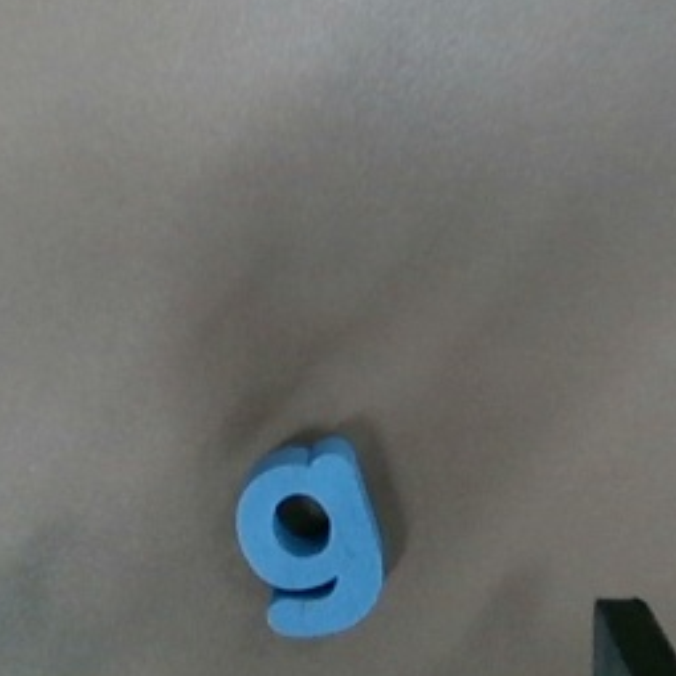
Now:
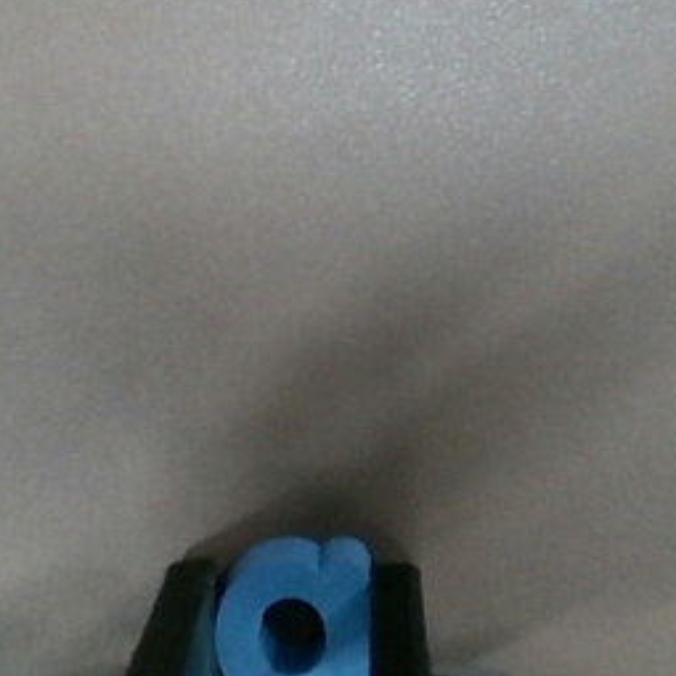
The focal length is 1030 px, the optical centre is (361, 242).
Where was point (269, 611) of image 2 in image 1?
[278, 509]
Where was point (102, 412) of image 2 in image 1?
[97, 379]
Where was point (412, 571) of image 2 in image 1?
[381, 450]
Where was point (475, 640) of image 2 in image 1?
[447, 494]
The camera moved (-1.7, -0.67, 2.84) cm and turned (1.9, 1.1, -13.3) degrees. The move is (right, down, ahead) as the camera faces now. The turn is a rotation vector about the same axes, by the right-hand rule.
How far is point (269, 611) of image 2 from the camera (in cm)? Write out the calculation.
Match in image 1: (278, 509)
Lens distortion: small
Without the rotation = (278, 509) rotated by (-1.9, -1.1, 13.3) degrees = (194, 517)
Disparity in y = 517 - 611 = -94 px
Pixels from centre = 517 - 242 = 275 px
Depth = (focal length × move down - pixels from centre × move ahead) / disparity = (1030 × (-0.67) - 275 × 2.84) / (-94) = (-690.1 - 781) / (-94) = -1471.1 / (-94) = 15.6 cm
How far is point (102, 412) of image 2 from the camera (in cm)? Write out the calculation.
Match in image 1: (97, 379)
Lens distortion: small
Without the rotation = (97, 379) rotated by (-1.9, -1.1, 13.3) degrees = (46, 347)
Disparity in y = 347 - 412 = -65 px
Pixels from centre = 347 - 242 = 105 px
Depth = (focal length × move down - pixels from centre × move ahead) / disparity = (1030 × (-0.67) - 105 × 2.84) / (-65) = (-690.1 - 298.2) / (-65) = -988.3 / (-65) = 15.2 cm
